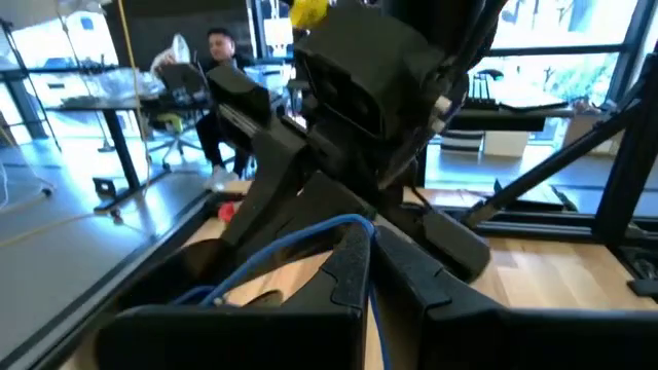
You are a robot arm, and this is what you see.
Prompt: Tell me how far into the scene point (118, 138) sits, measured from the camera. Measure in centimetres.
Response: 280.9 centimetres

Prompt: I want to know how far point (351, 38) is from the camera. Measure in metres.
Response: 0.151 metres

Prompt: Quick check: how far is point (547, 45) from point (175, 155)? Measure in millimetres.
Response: 3784 millimetres

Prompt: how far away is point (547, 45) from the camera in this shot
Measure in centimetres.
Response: 291.7 centimetres

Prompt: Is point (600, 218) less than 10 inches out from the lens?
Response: no

